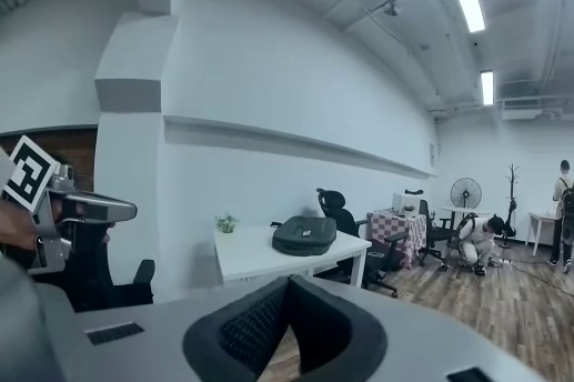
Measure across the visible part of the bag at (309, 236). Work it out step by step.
Physical span ≈ 31.3 cm
Edge pixels: (273, 236), (335, 236)
Span in pixels = 335 - 273 = 62 px
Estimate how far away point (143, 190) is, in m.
0.788
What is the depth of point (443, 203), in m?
3.534
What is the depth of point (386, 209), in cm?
232.0
